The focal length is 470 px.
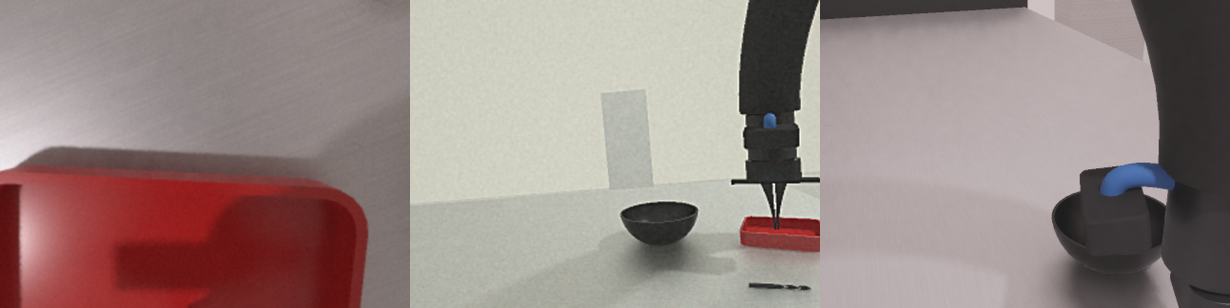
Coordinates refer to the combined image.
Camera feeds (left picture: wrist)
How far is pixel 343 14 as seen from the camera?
13.7cm

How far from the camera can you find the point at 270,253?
0.137m

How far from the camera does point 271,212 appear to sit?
137 mm

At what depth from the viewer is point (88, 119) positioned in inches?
5.36

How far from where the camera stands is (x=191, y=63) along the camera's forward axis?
13.6 cm

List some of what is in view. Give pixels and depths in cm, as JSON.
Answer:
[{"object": "tray", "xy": [144, 270], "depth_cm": 13.6}]

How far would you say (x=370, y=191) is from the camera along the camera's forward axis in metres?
0.140
